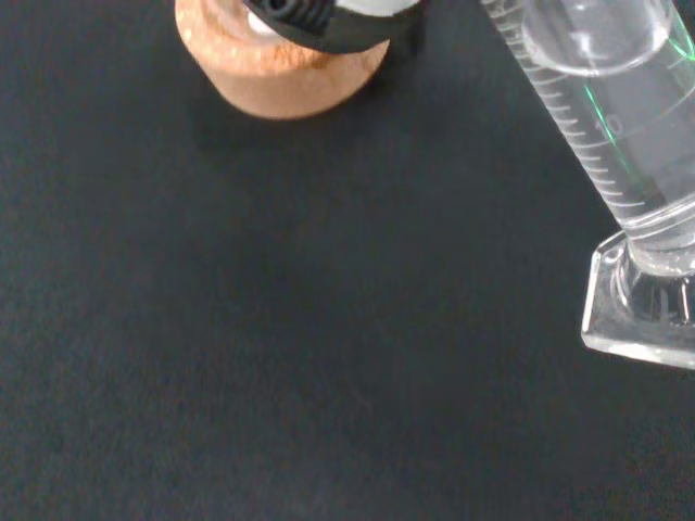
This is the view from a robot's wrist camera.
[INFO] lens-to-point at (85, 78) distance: 11.4 inches
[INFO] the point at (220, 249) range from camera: 9.8 inches
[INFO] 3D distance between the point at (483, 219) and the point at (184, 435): 5.0 inches
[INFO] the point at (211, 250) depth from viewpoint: 9.8 inches
